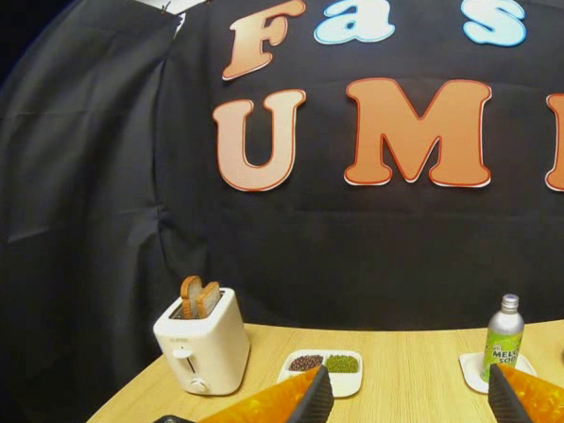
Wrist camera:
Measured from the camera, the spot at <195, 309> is 514 mm away.
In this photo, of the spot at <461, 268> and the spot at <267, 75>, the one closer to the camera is the spot at <461, 268>.
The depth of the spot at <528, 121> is 527 mm.
